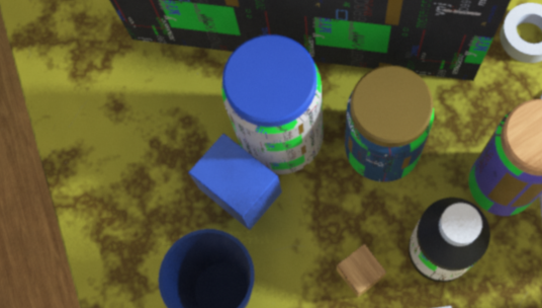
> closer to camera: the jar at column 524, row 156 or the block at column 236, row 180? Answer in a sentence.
Weighing the jar at column 524, row 156 against the block at column 236, row 180 for camera distance, the nearer is the jar.
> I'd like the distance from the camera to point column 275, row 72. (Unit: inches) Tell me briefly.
The camera depth at point column 275, row 72 is 22.7 inches.
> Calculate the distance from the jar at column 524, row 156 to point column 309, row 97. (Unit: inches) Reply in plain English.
Straight-line distance, the jar at column 524, row 156 to point column 309, row 97: 6.4 inches.
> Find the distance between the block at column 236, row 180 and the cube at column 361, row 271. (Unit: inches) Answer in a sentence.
The actual distance between the block at column 236, row 180 and the cube at column 361, row 271 is close to 5.1 inches.
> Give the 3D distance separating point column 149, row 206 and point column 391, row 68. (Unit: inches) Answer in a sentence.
As the crow flies, point column 149, row 206 to point column 391, row 68 is 10.2 inches.
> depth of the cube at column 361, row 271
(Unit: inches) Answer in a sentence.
Along the camera's viewing axis, the cube at column 361, row 271 is 25.2 inches out.
